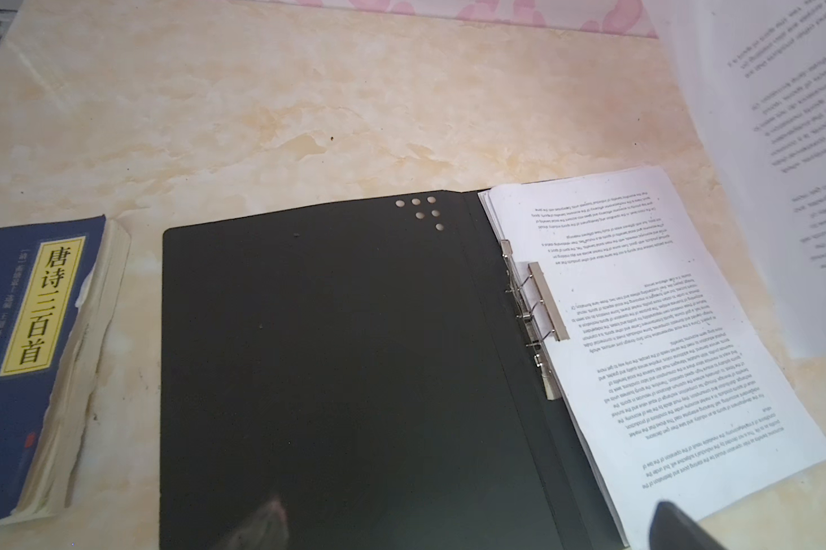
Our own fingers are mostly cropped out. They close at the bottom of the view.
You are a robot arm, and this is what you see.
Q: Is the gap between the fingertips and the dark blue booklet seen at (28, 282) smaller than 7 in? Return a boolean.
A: False
